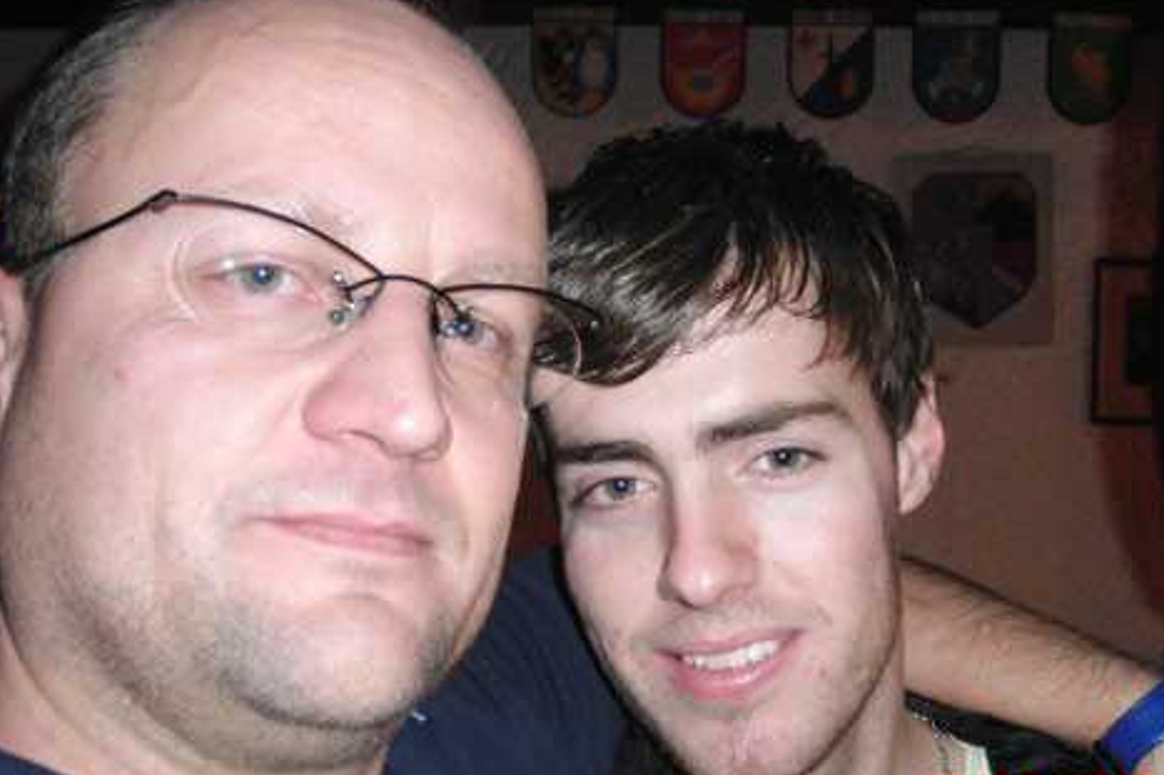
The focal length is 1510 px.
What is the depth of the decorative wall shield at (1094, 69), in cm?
327.0
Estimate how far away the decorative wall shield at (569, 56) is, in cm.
330.0
